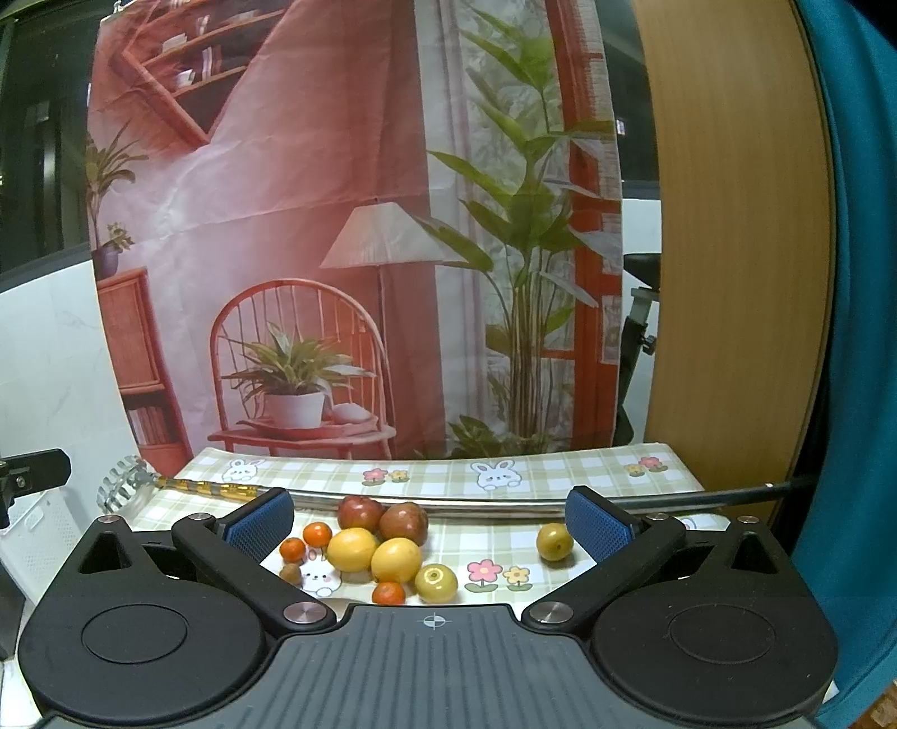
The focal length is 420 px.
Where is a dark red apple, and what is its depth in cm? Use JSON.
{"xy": [363, 512], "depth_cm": 51.5}
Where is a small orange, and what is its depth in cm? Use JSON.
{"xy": [315, 535], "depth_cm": 51.2}
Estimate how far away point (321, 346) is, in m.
0.85
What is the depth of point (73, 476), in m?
1.12
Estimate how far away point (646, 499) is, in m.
0.51
